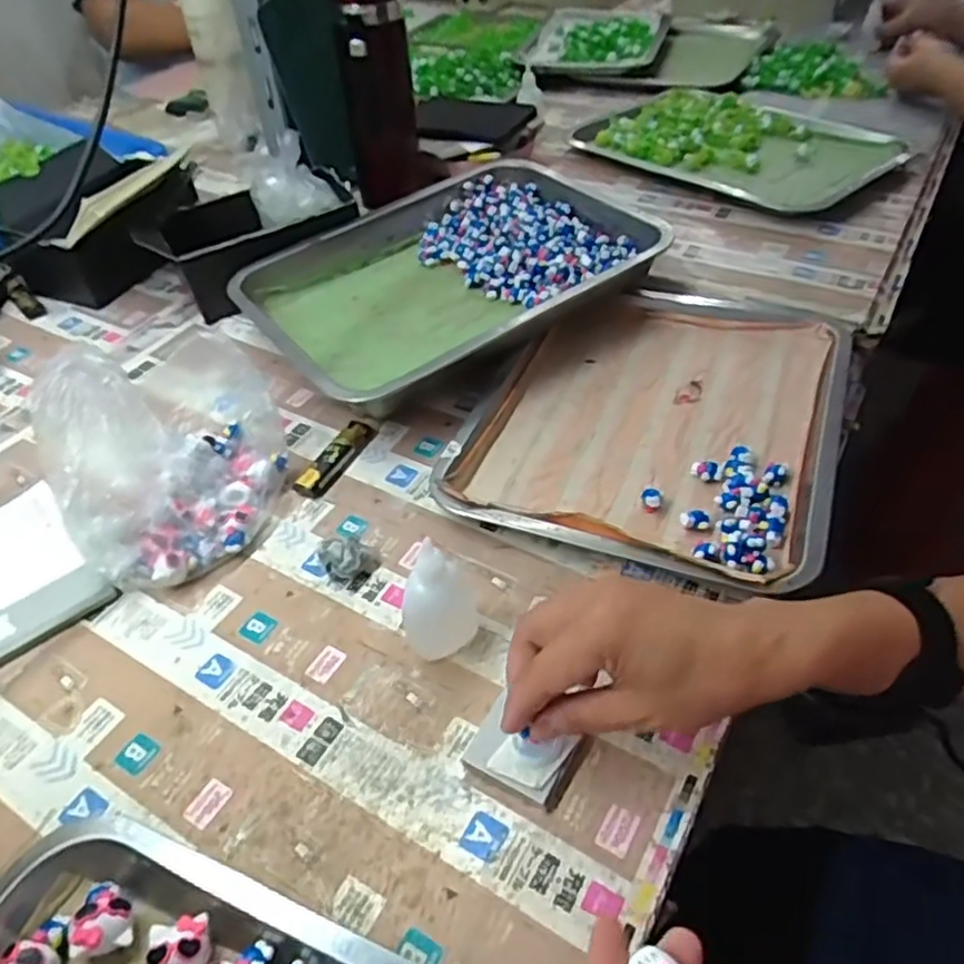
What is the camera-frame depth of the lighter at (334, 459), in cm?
56.0
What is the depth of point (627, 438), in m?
0.549
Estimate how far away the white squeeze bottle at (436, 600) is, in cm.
42.6
